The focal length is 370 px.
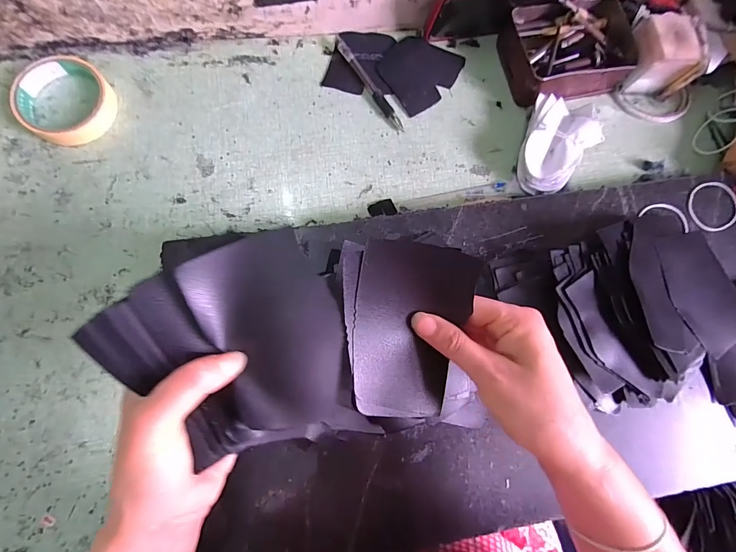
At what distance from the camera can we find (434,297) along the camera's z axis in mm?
234

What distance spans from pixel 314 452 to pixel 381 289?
0.183 meters

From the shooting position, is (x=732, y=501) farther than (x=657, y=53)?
Yes

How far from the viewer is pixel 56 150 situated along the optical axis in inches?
14.98

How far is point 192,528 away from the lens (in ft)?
0.699

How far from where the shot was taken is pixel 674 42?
0.391 m

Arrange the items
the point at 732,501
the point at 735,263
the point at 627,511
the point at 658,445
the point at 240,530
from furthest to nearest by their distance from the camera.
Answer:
the point at 732,501
the point at 735,263
the point at 658,445
the point at 240,530
the point at 627,511

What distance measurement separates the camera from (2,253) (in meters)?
0.355

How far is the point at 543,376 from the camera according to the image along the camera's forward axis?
0.208 m

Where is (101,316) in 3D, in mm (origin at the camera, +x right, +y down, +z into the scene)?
(-137, 21, 192)

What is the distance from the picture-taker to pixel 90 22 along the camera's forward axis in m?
0.382

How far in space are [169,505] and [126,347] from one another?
3.37 inches

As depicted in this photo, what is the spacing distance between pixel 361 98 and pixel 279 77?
0.095 m

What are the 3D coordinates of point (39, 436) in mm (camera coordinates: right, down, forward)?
(-292, 143, 330)

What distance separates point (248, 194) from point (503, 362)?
0.298 m

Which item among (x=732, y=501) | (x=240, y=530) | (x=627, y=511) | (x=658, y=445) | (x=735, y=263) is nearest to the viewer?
(x=627, y=511)

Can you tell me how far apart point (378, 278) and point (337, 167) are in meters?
0.218

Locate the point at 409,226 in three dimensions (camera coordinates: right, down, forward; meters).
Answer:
(0.041, -0.049, 0.367)

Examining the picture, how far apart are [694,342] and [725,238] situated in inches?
5.45

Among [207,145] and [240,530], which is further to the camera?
[207,145]

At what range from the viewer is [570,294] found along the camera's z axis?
32.2cm

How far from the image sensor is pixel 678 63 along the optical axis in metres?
0.397

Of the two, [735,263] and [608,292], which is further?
[735,263]
